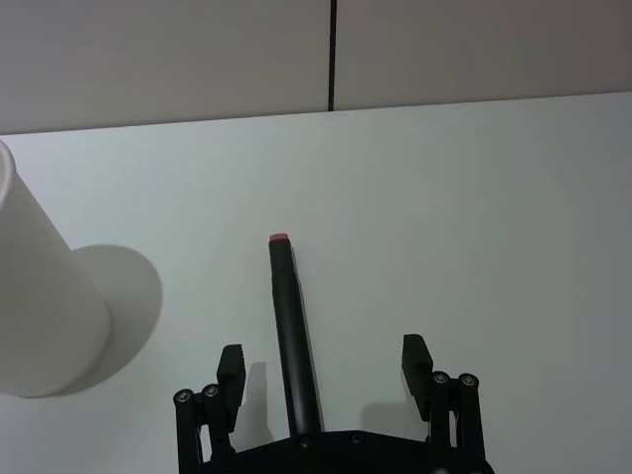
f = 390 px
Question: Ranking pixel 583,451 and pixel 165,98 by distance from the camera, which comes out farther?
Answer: pixel 165,98

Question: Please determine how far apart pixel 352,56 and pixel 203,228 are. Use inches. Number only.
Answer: 6.4

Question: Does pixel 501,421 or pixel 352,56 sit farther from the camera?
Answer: pixel 352,56

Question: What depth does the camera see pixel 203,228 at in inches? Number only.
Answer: 10.2

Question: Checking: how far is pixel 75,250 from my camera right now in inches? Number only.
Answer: 9.8

